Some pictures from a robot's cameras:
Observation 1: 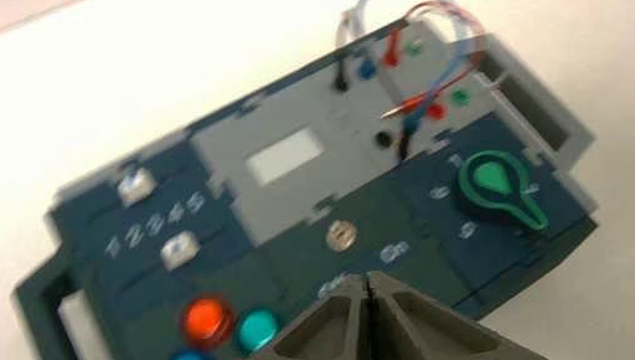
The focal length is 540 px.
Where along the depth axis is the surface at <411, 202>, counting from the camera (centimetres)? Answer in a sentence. The depth at the surface at <411, 202> is 36.0 cm.
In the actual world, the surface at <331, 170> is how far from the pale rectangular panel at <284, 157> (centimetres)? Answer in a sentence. The distance separating the surface at <331, 170> and the pale rectangular panel at <284, 157> is roughly 3.5 cm.
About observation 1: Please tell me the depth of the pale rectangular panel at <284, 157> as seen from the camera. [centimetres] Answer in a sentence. From where the picture was taken, the pale rectangular panel at <284, 157> is about 37.9 cm away.
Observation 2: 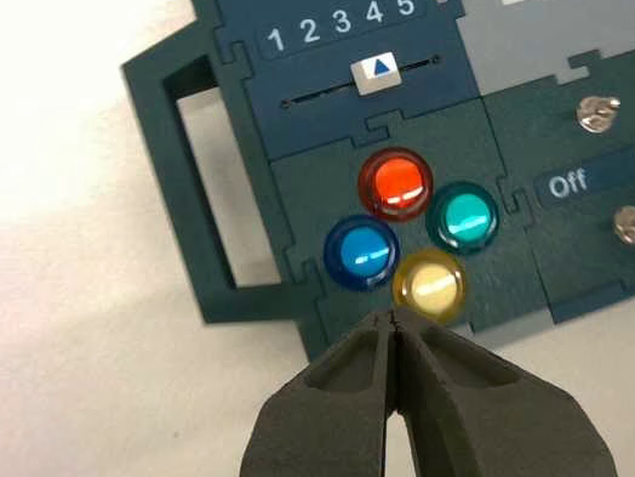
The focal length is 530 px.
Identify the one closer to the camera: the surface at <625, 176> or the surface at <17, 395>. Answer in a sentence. Comparing how far the surface at <625, 176> and the surface at <17, 395> are from the camera, the nearer is the surface at <625, 176>.
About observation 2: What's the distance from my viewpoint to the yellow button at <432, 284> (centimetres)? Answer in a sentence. From the look of it, the yellow button at <432, 284> is 21.7 cm from the camera.
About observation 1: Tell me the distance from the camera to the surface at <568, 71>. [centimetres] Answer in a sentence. Seen from the camera, the surface at <568, 71> lies at a depth of 51.8 cm.
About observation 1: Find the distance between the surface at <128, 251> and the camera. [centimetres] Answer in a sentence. From the look of it, the surface at <128, 251> is 35.2 cm from the camera.
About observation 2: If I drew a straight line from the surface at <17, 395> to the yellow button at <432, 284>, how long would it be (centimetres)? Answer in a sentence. The real-world distance between the surface at <17, 395> and the yellow button at <432, 284> is approximately 24.7 cm.
